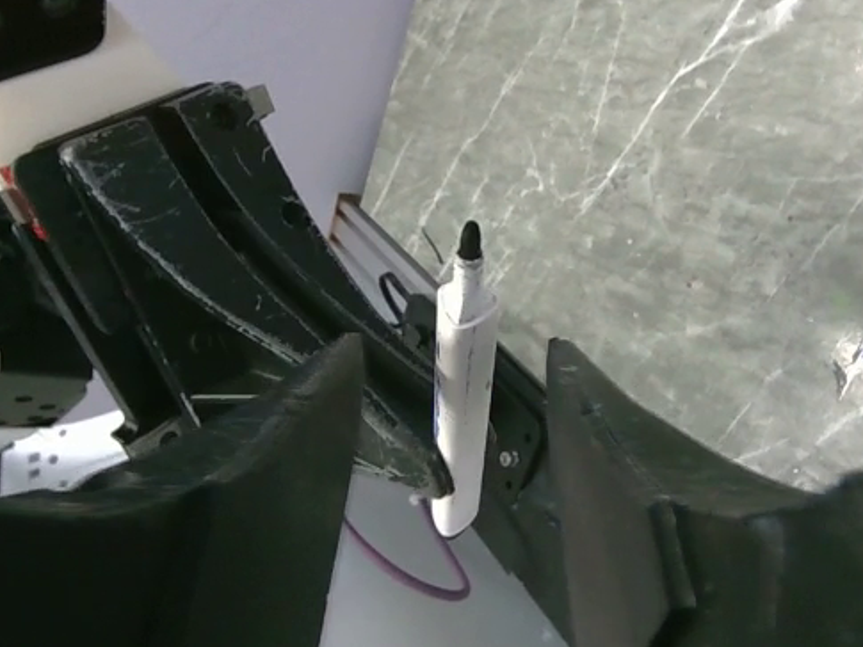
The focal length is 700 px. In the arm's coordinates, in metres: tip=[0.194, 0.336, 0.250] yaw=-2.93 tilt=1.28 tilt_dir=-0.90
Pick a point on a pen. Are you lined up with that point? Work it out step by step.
Pen: pixel (459, 363)
Where the gripper would land if lowered straight down: (450, 356)
Offset right in the image ≈ 0.008 m
Offset up in the image ≈ -0.002 m
Image right, in the arm's axes = (cos(yaw), sin(yaw)) = (cos(-2.93), sin(-2.93)) = (-0.978, -0.210)
Image up, in the arm's axes = (-sin(yaw), cos(yaw)) = (0.210, -0.978)
Move = offset right × image right + offset up × image up = 0.008 × (-0.978, -0.210) + (-0.002) × (0.210, -0.978) = (-0.008, 0.000) m
Goal = tip + move = (0.194, 0.336) + (-0.008, 0.000) = (0.186, 0.336) m
Distance to move = √((-0.008)² + 0.000²) = 0.008 m
Lined up (within 0.02 m)? 0.008 < 0.02, so yes
